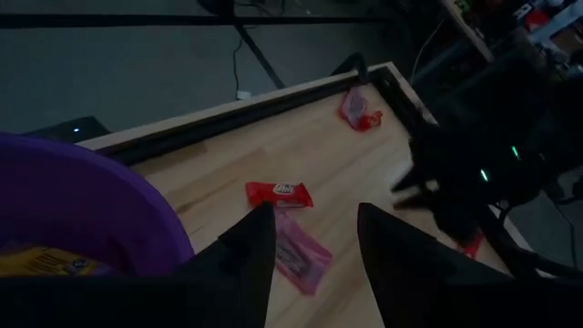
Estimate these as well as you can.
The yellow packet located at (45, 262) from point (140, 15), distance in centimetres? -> 169.1 centimetres
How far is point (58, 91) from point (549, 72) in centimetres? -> 284.9 centimetres
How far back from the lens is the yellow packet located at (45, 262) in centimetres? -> 19.5 centimetres
